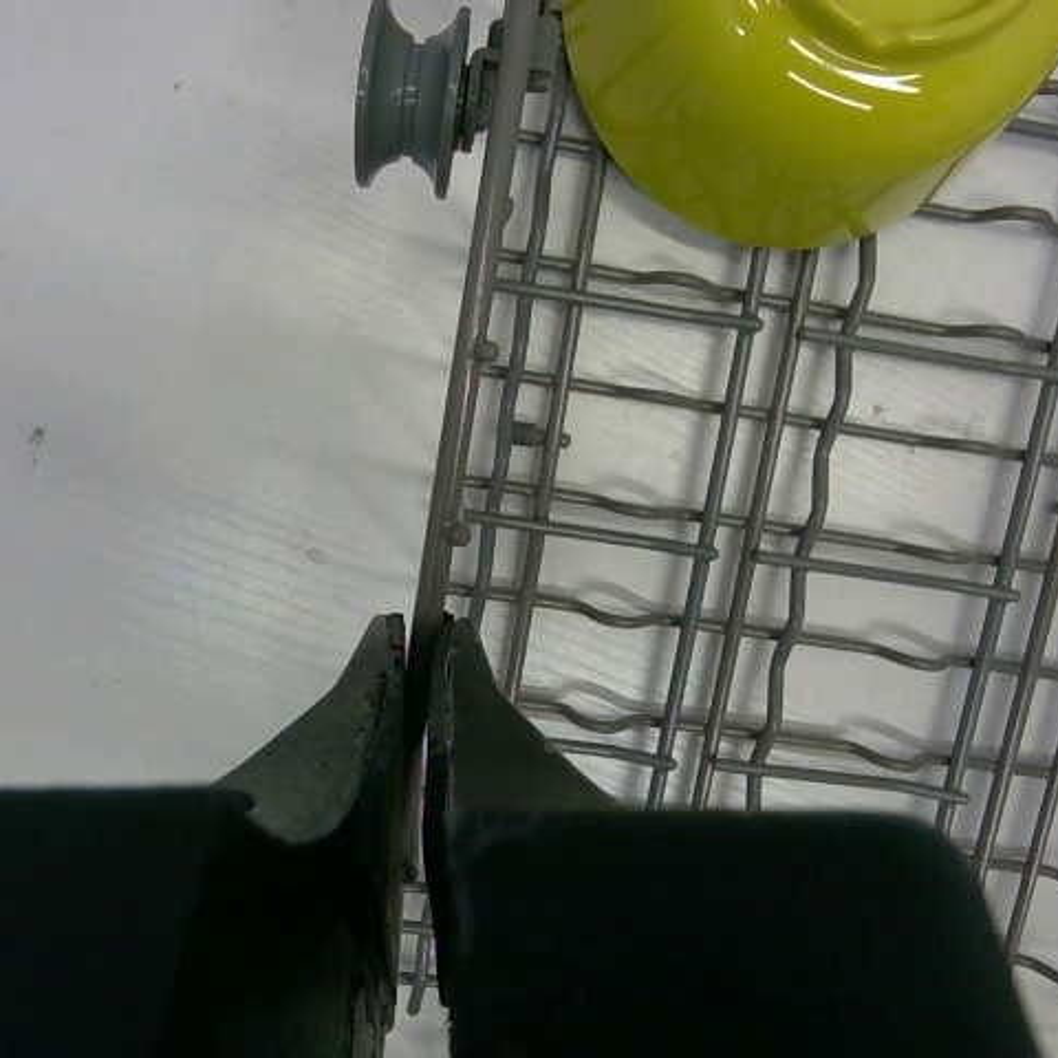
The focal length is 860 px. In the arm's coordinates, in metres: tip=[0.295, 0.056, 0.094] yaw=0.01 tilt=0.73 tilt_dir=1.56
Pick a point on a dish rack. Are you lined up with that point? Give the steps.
Dish rack: pixel (968, 695)
Spot straight below the gripper: (429, 594)
Error right in the picture ≈ 0.148 m
Error up in the picture ≈ -0.026 m
Picture right, in the arm's axes = (cos(yaw), sin(yaw)) = (cos(0.01), sin(0.01)) = (1.000, 0.010)
Picture up, in the arm's axes = (-sin(yaw), cos(yaw)) = (-0.010, 1.000)
Move = error right × picture right + error up × picture up = 0.148 × (1.000, 0.010) + (-0.026) × (-0.010, 1.000) = (0.148, -0.025) m
Goal = tip + move = (0.295, 0.056) + (0.148, -0.025) = (0.443, 0.031) m
Distance to move = √(0.148² + (-0.025)²) = 0.150 m
Lined up (within 0.02 m)? 0.150 ≥ 0.02, so no
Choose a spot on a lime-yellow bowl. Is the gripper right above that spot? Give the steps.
Lime-yellow bowl: pixel (787, 122)
Spot straight below the gripper: (429, 594)
Error right in the picture ≈ 0.068 m
Error up in the picture ≈ 0.102 m
Picture right, in the arm's axes = (cos(yaw), sin(yaw)) = (cos(0.01), sin(0.01)) = (1.000, 0.010)
Picture up, in the arm's axes = (-sin(yaw), cos(yaw)) = (-0.010, 1.000)
Move = error right × picture right + error up × picture up = 0.068 × (1.000, 0.010) + 0.102 × (-0.010, 1.000) = (0.067, 0.103) m
Goal = tip + move = (0.295, 0.056) + (0.067, 0.103) = (0.362, 0.159) m
Distance to move = √(0.067² + 0.103²) = 0.123 m
Lined up (within 0.02 m)? 0.123 ≥ 0.02, so no
